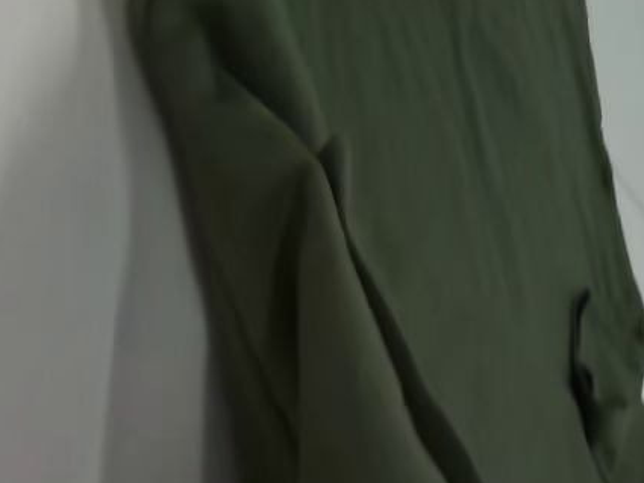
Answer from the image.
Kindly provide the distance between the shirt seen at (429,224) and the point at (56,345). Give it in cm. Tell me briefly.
Looks like 22 centimetres.
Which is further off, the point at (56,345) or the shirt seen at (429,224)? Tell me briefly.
I think the shirt seen at (429,224).
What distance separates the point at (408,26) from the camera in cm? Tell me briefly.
Approximately 41 centimetres.
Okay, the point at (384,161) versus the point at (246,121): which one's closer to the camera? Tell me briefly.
The point at (246,121) sits closer.
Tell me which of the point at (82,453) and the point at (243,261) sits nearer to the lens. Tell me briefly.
The point at (82,453) sits closer.
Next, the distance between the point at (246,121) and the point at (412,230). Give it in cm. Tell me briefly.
It comes to 14 centimetres.
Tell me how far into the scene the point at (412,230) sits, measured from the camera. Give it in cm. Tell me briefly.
It's about 37 centimetres away.
